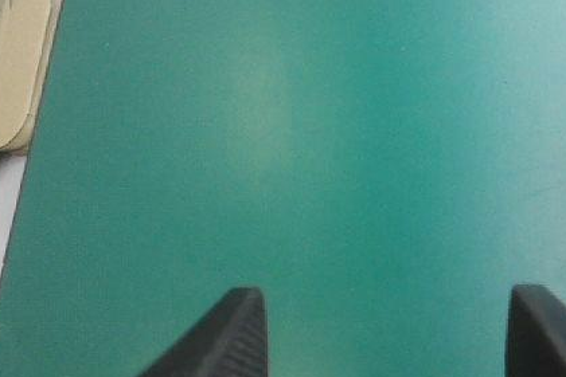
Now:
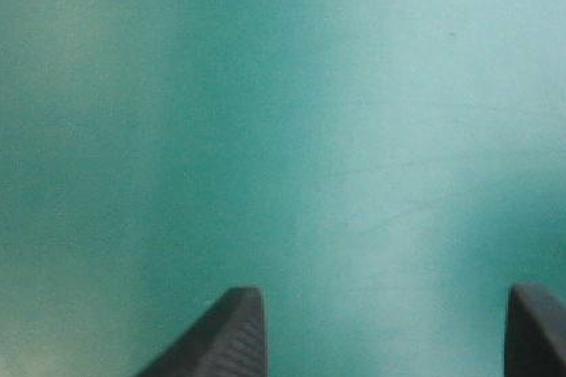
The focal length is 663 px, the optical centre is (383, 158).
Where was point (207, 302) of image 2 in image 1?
[354, 283]
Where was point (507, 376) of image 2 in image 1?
on the gripper
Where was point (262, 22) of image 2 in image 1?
[379, 89]
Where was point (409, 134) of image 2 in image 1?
[488, 154]
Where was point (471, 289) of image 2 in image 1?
[544, 262]
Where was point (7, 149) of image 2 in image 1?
[227, 195]
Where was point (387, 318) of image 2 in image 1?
[481, 288]
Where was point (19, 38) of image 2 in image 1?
[229, 124]
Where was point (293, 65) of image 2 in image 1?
[401, 116]
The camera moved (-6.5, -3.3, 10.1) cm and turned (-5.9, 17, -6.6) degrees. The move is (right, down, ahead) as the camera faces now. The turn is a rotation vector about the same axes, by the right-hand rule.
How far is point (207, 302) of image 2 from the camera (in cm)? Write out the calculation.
Same point in image 1: (354, 283)
Lens distortion: small
Without the rotation = (354, 283) rotated by (5.9, -17, 6.6) degrees = (139, 202)
Parallax in y = 202 - 302 = -100 px
Pixels from centre = 202 - 158 = 44 px
Depth = (focal length * move down - pixels from centre * move ahead) / parallax = (663 * (-3.3) - 44 * 10.1) / (-100) = (-2187.9 - 444.4) / (-100) = -2632.3 / (-100) = 26.3 cm
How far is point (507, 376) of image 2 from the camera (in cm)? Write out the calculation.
Same point in image 1: it moves with the camera, so can't triangulate
Depth: about 11.8 cm
